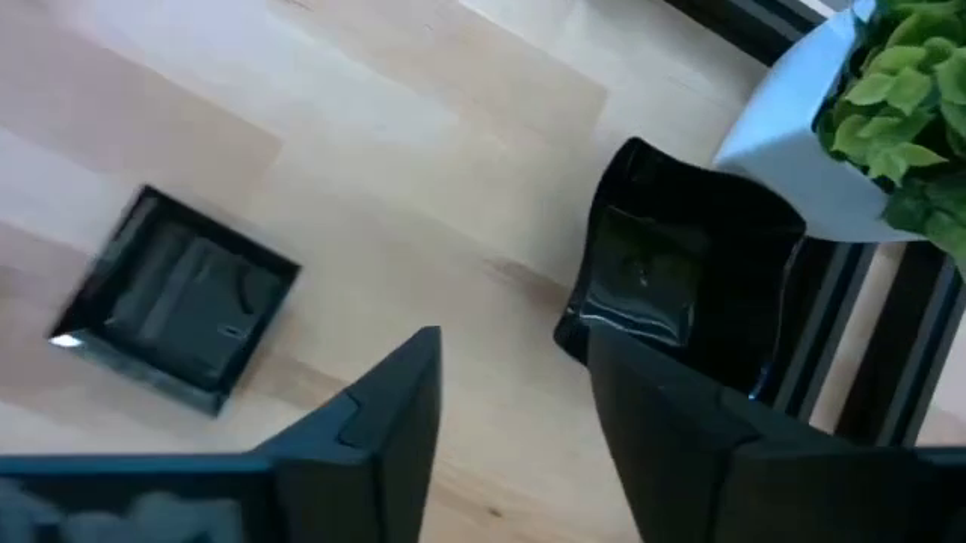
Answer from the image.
1. is the small square plate at x=178, y=299 on the right or left of the robot hand in this shot?
left
2. Answer left or right: which side of the angular black plate at x=678, y=272 is the hand on in the photo?
left
